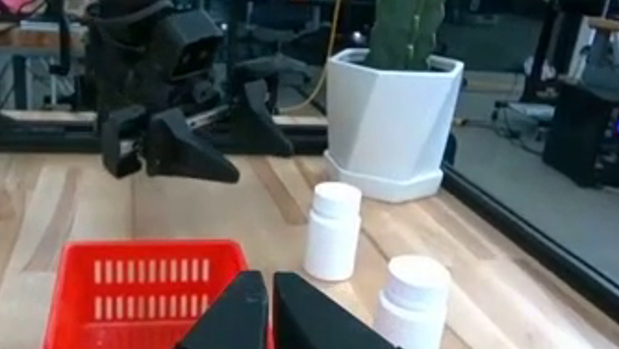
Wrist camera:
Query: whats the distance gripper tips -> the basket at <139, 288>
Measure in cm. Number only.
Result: 29.9
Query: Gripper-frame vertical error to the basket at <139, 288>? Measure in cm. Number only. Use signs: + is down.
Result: 13.8
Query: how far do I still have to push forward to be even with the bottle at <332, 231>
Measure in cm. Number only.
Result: 32.8
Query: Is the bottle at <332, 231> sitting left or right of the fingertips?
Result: right
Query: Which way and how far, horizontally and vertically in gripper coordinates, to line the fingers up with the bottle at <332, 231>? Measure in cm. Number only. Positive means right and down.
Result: [7.1, 12.7]
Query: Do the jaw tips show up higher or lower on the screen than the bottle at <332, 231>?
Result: lower
